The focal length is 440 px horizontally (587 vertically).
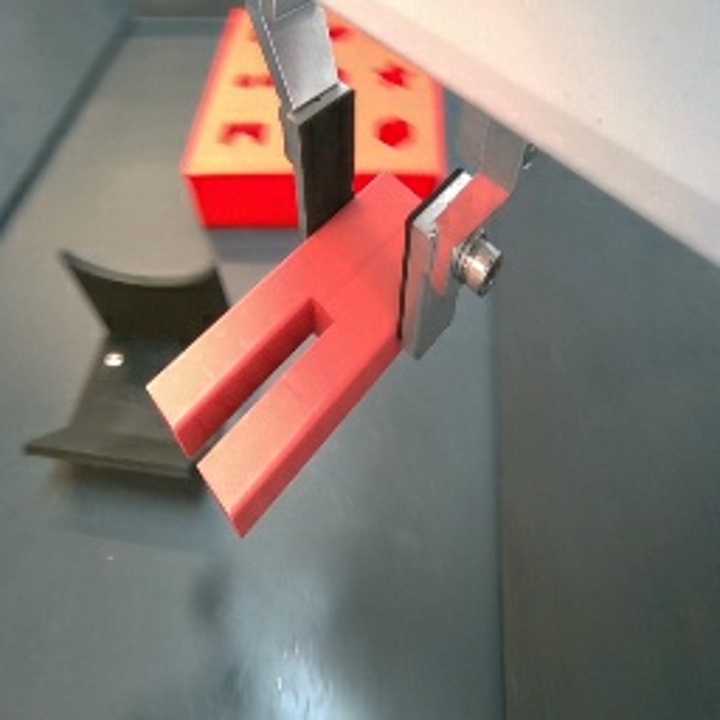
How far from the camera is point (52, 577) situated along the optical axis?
294 millimetres

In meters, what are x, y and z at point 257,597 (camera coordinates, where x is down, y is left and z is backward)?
(0.115, 0.061, -0.283)

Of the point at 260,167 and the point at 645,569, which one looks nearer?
the point at 645,569

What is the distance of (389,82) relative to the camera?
45.6 centimetres

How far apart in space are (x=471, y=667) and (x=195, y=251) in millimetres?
347

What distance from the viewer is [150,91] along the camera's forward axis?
21.29 inches

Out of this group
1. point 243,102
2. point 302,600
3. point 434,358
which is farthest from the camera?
point 243,102

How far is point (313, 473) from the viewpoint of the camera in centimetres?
31.7

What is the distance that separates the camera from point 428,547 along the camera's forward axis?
291 millimetres

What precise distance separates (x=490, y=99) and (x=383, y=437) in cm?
26.5

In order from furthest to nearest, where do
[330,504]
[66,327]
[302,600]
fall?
1. [66,327]
2. [330,504]
3. [302,600]

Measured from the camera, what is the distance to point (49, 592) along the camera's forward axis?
290 mm

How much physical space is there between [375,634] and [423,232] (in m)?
0.220

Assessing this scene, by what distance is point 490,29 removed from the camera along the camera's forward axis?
6.7 cm

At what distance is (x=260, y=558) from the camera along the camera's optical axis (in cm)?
29.3

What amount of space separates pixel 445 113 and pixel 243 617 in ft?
1.409

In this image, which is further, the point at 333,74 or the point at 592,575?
the point at 592,575

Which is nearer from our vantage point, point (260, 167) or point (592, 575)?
point (592, 575)

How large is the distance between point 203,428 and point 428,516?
0.666 ft

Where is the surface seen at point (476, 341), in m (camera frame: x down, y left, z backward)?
(-0.011, -0.102, -0.359)

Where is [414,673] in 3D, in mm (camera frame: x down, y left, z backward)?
(140, -37, -260)

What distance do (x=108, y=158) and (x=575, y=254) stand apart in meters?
0.481

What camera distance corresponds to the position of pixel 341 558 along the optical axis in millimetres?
291
